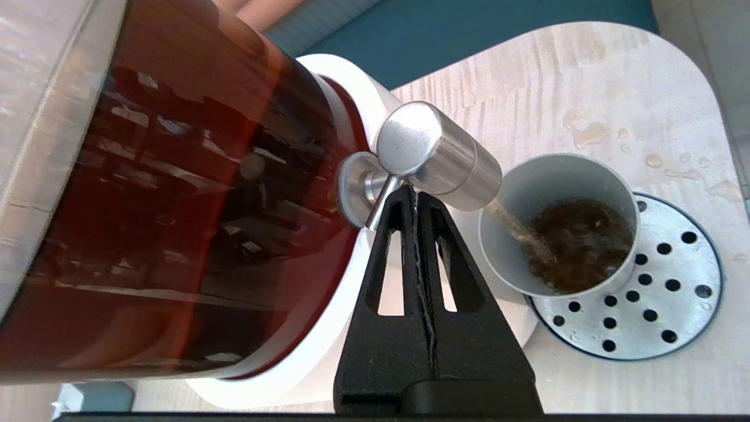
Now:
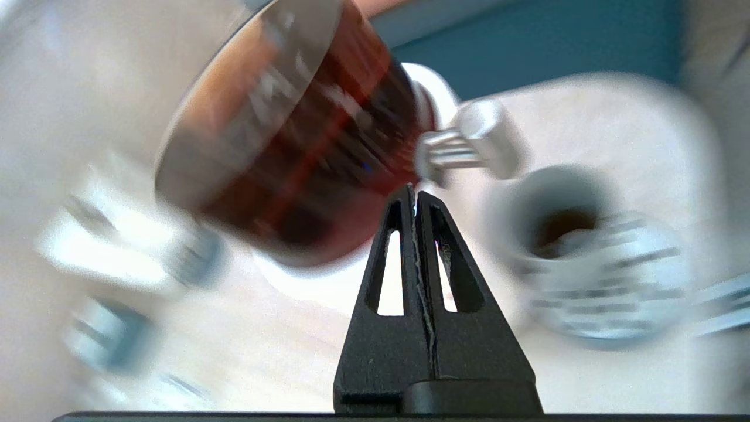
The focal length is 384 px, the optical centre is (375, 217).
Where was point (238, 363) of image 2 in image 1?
out of view
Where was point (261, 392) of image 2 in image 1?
out of view
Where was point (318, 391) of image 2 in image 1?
out of view
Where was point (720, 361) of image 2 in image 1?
out of view
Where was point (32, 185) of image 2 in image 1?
out of view
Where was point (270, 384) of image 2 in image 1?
out of view
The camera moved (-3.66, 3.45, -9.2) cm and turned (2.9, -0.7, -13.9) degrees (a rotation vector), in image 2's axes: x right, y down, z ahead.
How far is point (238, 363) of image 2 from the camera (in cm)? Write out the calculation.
Match in image 1: out of view, so can't triangulate
Depth ≈ 64.4 cm
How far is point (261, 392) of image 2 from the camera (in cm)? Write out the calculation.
Match in image 1: out of view, so can't triangulate
Depth ≈ 58.4 cm
